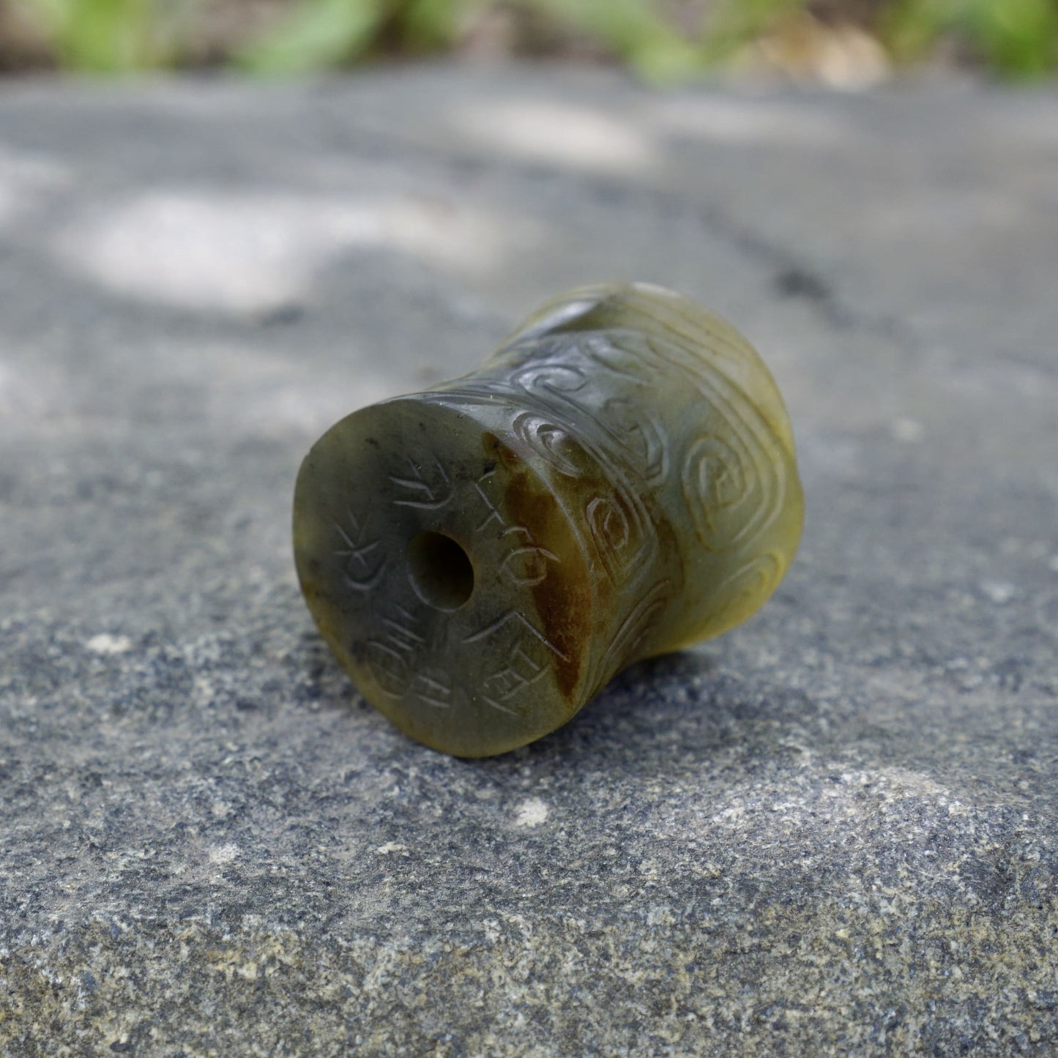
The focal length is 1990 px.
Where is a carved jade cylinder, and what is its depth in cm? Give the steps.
Location: (548, 516)
Edges: (328, 643), (772, 385)
Size in the image = √((772 − 328)² + (643 − 385)²) = 514 px
Real size ≈ 3.4 cm
Depth = focal length × real size / size in the image = 1990 × 3.4 / 514 = 13.2 cm
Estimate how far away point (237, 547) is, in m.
0.159
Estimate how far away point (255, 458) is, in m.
0.175
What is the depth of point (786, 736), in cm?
13.6
